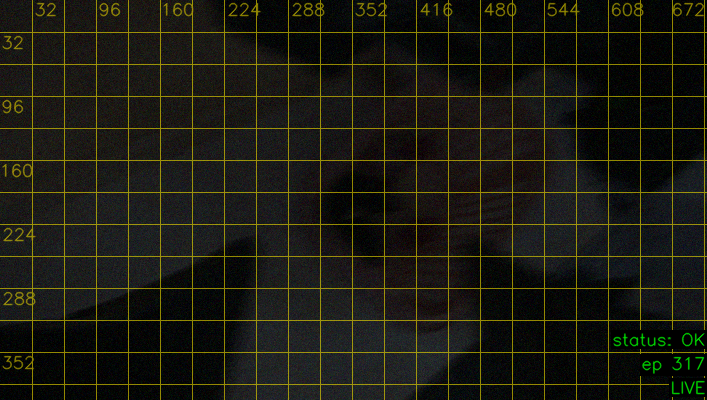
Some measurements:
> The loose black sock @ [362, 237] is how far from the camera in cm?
49 centimeters
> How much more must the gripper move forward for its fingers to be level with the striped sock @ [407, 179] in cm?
27 centimeters
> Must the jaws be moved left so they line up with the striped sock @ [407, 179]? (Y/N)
N
